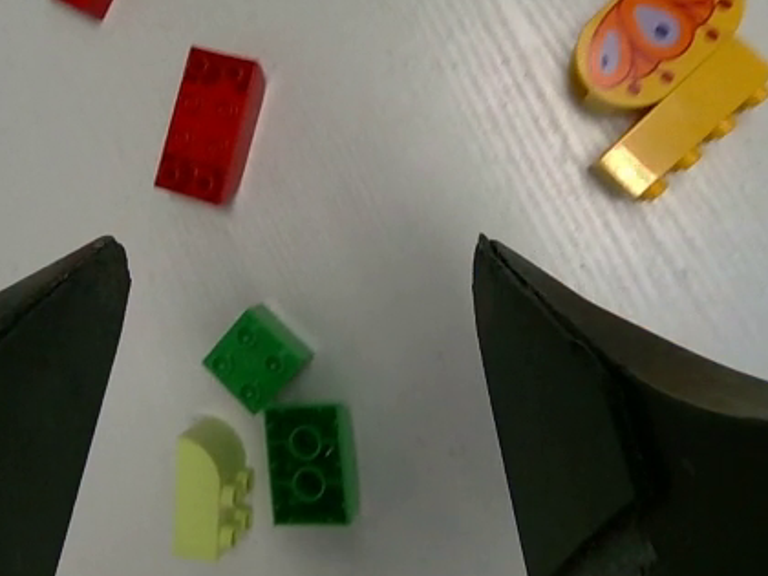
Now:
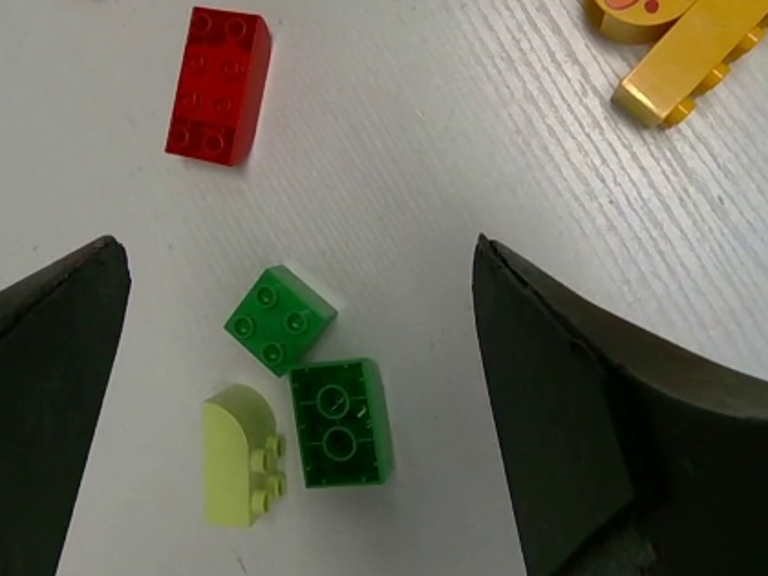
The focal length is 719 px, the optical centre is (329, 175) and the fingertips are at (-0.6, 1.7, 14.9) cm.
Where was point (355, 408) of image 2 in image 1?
[326, 450]
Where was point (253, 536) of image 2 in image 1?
[218, 570]
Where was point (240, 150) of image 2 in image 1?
[228, 190]
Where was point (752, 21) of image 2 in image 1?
[726, 110]
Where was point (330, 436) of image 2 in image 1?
[299, 476]
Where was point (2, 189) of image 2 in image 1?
out of view
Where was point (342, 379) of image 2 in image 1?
[315, 421]
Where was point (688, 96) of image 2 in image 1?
[663, 175]
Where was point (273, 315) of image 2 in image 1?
[251, 354]
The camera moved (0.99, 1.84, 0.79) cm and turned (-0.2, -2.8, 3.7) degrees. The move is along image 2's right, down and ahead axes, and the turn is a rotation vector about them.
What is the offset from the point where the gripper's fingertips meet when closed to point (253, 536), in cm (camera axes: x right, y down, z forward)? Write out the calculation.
In image 1: (218, 570)
Lens distortion: small
With the camera's turn undone = (218, 570) rotated by (0.2, 2.8, -3.7) degrees = (279, 570)
Parallax in y = 570 - 536 = 34 px
Pixels from centre = 570 - 175 = 395 px
Depth = (focal length * move down - pixels from centre * move ahead) / parallax = (719 * 1.84 - 395 * 0.79) / 34 = (1322.96 - 312.05) / 34 = 1010.91 / 34 = 29.7 cm
Right of the camera: about -3.2 cm
Down from the camera: about 15.1 cm
Offset = (right, down, depth) - fingertips = (-3.2, 15.1, 29.7) - (-0.6, 1.7, 14.9) = (-2.6, 13.4, 14.8) cm
Between the fingers? no
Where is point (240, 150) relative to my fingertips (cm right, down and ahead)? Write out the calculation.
In image 1: (228, 190)
Lens distortion: small
With the camera's turn undone = (228, 190) rotated by (0.2, 2.8, -3.7) degrees = (265, 193)
Parallax in y = 193 - 150 = 43 px
Pixels from centre = 193 - 175 = 18 px
Depth = (focal length * move down - pixels from centre * move ahead) / parallax = (719 * 1.84 - 18 * 0.79) / 43 = (1322.96 - 14.22) / 43 = 1308.74 / 43 = 30.4 cm
Right of the camera = (x - centre x) * depth / focal length = (240 - 329) * 30.4 / 719 = -3.8 cm
Down from the camera = (y - centre y) * depth / focal length = (150 - 175) * 30.4 / 719 = -1.1 cm
Offset = (right, down, depth) - fingertips = (-3.8, -1.1, 30.4) - (-0.6, 1.7, 14.9) = (-3.2, -2.8, 15.5) cm
Between the fingers? no
